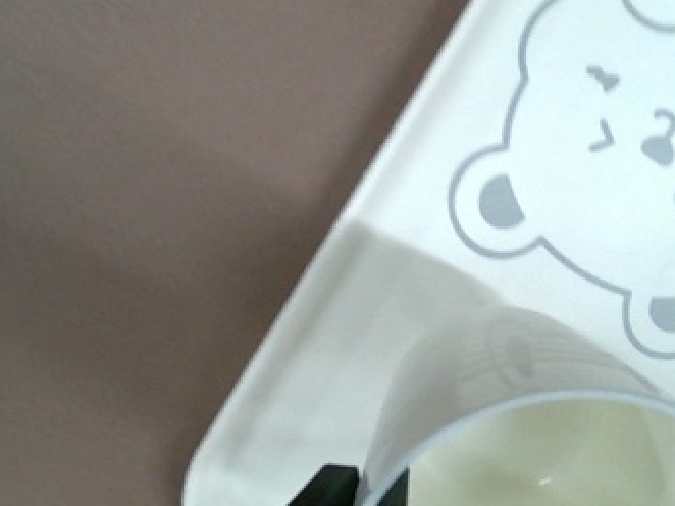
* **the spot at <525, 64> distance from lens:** 20.8 centimetres.
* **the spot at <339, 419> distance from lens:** 22.0 centimetres.
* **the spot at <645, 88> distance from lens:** 21.1 centimetres.
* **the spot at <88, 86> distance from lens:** 20.9 centimetres.
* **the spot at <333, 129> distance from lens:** 21.4 centimetres.
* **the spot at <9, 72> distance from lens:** 20.8 centimetres.
